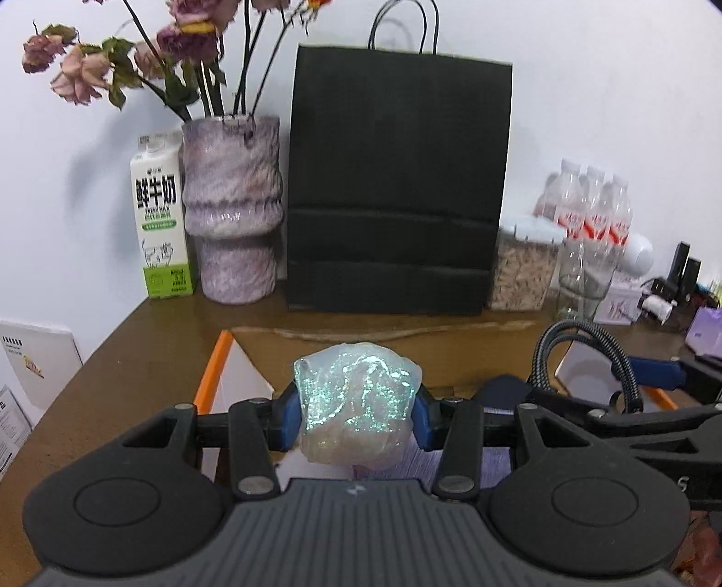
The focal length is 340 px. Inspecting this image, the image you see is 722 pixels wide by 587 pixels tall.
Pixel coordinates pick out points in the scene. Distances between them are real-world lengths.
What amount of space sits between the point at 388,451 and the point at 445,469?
63mm

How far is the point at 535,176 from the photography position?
1.577 feet

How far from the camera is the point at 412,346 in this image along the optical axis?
0.904 ft

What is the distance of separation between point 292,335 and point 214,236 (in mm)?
200

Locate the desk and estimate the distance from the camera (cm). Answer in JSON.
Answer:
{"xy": [145, 342], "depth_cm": 34.4}

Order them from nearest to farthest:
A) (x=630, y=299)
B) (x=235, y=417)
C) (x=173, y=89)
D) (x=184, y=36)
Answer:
(x=235, y=417) < (x=184, y=36) < (x=173, y=89) < (x=630, y=299)

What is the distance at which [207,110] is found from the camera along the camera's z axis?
0.32m

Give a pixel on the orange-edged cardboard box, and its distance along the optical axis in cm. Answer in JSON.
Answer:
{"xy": [213, 379], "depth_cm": 19.8}

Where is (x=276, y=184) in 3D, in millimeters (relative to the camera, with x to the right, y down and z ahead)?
(-105, -138, 406)

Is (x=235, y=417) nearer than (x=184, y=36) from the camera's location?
Yes

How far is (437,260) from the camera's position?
1.363 ft

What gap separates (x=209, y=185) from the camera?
1.163 ft

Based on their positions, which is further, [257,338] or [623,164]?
[623,164]

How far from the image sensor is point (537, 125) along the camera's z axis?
44.3cm

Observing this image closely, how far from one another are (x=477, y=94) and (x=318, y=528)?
415mm

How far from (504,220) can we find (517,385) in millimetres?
249

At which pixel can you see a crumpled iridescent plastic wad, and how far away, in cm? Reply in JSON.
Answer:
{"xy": [357, 401], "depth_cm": 12.4}

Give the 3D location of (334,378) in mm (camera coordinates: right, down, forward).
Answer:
(-10, 33, 129)

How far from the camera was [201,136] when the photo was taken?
333mm

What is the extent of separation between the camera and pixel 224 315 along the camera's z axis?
0.41 meters
